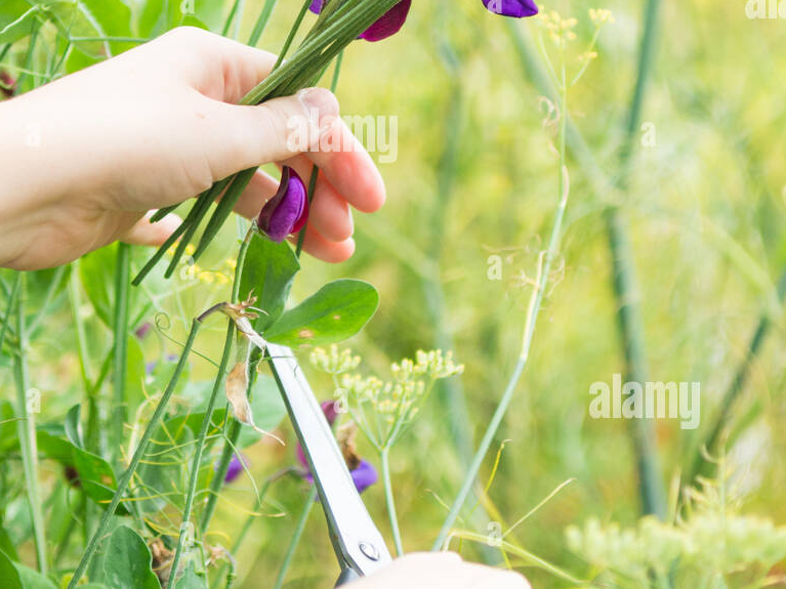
the point at column 164, row 89 range from camera = 479 mm.
camera-to-bundle of stems @ column 299, row 76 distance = 473 mm.
camera depth of the point at column 128, row 150 = 476 mm.
the metal scissors @ column 329, row 470 camera depth = 503 mm.
